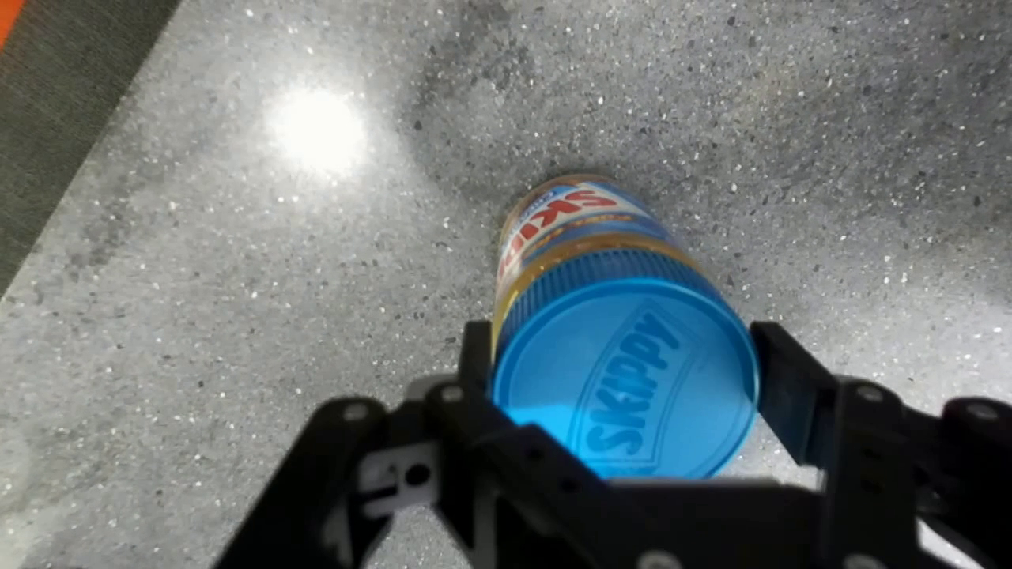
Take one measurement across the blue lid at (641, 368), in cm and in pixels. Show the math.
Physical size: about 7.1 cm
Edges: (522, 293), (745, 435)
Apparent size = sqrt((745 - 522)^2 + (435 - 293)^2) = 264 px
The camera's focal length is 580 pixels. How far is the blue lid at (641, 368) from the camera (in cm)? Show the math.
Distance = focal length * physical size / apparent size = 580 * 7.1 / 264 = 15.6 cm
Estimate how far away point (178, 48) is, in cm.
24.0
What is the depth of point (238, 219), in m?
0.267
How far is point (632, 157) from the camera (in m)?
0.257
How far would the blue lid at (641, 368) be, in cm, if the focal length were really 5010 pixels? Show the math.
Distance = focal length * physical size / apparent size = 5010 * 7.1 / 264 = 134.7 cm
